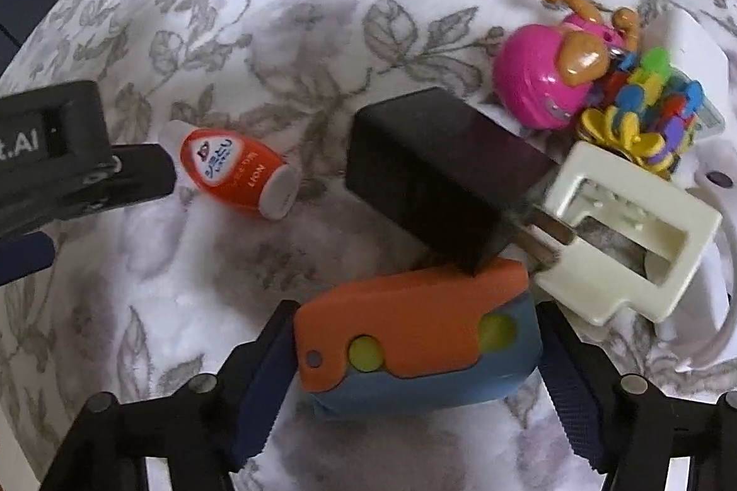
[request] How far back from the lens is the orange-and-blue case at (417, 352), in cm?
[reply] Approximately 9.5 cm
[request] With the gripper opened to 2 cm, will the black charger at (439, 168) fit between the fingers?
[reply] No
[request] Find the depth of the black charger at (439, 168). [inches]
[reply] Approximately 3.7 in
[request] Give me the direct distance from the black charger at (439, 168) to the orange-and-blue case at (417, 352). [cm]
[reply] Approximately 4.7 cm
